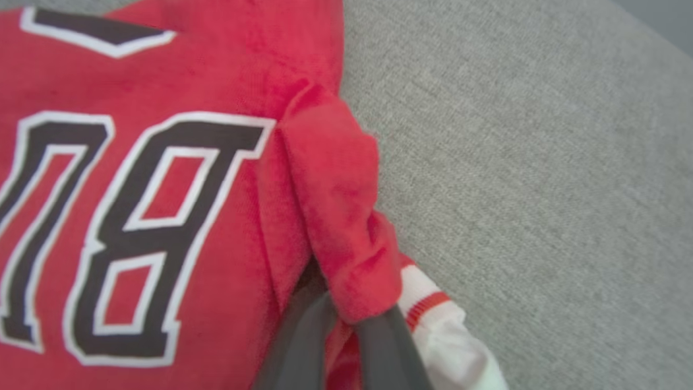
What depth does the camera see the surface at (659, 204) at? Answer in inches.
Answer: Depth: 5.0 in.
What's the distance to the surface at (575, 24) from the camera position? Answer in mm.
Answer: Around 145 mm.
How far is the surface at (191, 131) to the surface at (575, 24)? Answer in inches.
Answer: That's roughly 6.4 in.
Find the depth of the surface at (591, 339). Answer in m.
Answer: It's about 0.111 m away.
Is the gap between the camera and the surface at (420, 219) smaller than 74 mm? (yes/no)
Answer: No
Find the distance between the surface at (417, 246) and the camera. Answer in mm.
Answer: Close to 109 mm.
